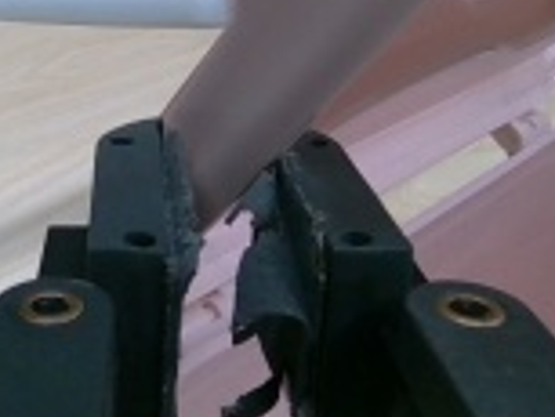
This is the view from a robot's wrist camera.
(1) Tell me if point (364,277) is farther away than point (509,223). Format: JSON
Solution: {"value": false}
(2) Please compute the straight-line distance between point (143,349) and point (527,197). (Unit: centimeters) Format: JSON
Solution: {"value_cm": 22.1}
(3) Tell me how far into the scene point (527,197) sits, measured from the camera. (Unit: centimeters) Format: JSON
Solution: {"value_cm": 27.8}
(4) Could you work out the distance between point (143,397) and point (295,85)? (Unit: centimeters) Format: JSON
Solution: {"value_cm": 3.9}
